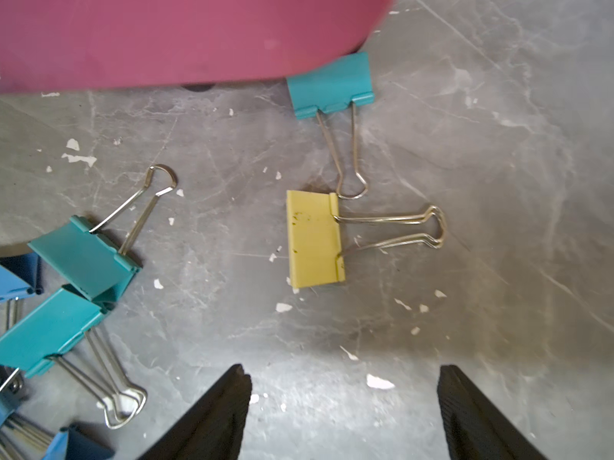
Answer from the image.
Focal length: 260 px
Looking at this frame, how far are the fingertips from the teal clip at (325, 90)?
14.6 cm.
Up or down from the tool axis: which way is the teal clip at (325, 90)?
Up.
